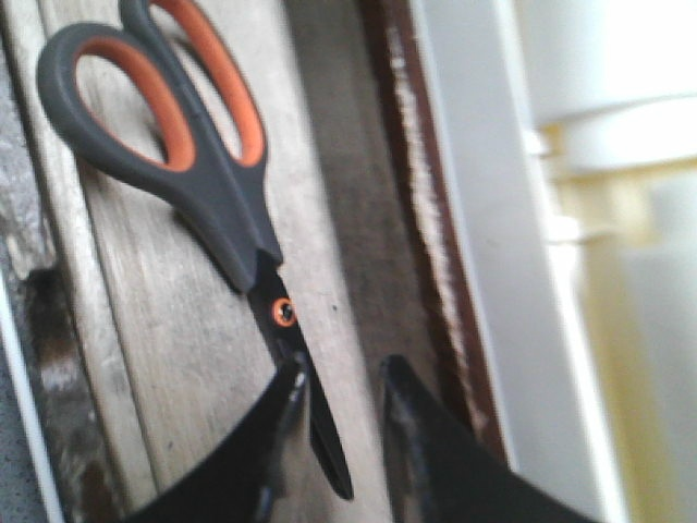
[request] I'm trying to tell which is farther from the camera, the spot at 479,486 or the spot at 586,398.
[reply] The spot at 586,398
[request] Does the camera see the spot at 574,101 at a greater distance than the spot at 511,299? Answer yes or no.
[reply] No
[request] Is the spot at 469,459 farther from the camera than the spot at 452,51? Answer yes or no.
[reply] No
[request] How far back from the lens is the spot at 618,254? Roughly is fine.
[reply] 11 cm
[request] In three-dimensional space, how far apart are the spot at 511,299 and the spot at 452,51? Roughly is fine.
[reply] 6 cm
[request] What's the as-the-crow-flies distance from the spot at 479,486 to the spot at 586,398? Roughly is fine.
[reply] 7 cm
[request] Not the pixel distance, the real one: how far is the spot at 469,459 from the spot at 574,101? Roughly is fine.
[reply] 8 cm
